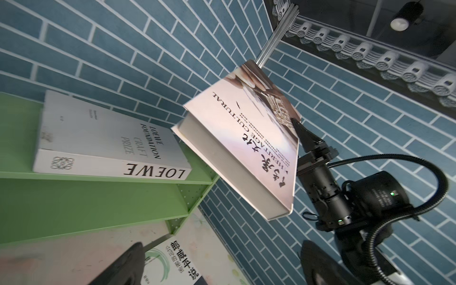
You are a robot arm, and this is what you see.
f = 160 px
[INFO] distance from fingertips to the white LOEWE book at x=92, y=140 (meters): 0.308
